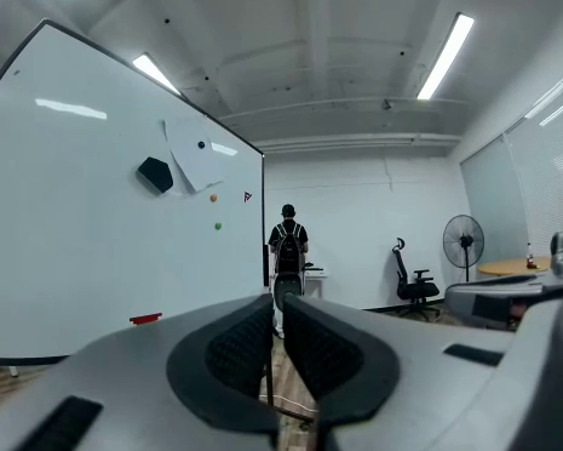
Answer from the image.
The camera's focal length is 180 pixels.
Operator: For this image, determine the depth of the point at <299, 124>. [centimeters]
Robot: 317.3 cm.
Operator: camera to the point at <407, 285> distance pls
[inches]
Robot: 92.2 in.
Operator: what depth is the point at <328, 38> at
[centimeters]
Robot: 177.0 cm.
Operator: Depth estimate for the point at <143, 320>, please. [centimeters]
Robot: 46.2 cm.
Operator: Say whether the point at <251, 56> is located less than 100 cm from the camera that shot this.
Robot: No.
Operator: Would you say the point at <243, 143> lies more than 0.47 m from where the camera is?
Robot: Yes.
